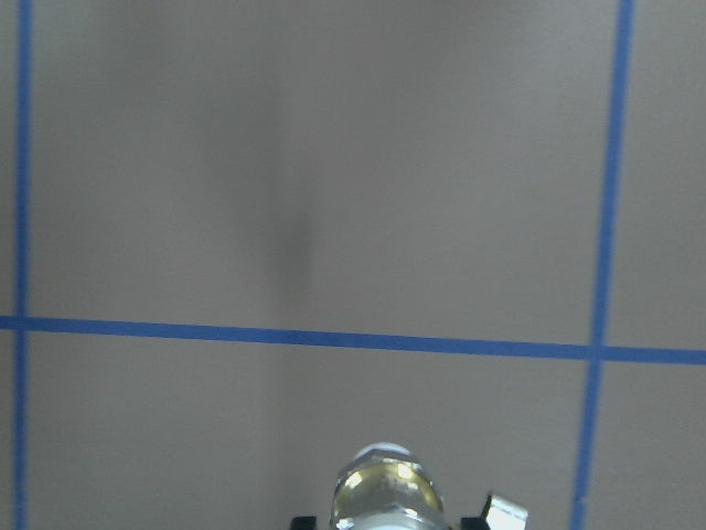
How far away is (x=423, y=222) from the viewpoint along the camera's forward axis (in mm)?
347

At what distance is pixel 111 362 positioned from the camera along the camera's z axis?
36.7cm

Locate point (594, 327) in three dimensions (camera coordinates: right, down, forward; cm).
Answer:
(16.3, 4.1, 34.6)

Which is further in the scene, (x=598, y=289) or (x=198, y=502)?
(x=198, y=502)

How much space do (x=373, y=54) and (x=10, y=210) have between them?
27.6 cm

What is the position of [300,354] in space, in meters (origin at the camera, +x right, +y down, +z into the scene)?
(-0.037, 0.062, 0.359)

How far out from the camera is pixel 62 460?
14.78 inches

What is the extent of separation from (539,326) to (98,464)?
331mm

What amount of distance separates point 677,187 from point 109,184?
0.384 m

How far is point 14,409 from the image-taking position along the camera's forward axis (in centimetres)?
37.4

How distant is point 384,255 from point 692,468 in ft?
0.841

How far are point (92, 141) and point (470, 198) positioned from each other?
0.263 metres

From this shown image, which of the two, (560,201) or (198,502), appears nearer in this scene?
(560,201)

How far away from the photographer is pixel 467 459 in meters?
0.358

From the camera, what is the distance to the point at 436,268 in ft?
1.145

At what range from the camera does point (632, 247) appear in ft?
1.117

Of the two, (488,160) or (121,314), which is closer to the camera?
(488,160)

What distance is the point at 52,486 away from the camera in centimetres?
37.8

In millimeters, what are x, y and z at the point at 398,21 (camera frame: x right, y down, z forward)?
(30, -162, 337)

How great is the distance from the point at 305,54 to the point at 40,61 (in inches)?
7.26

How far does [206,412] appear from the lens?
1.202 ft
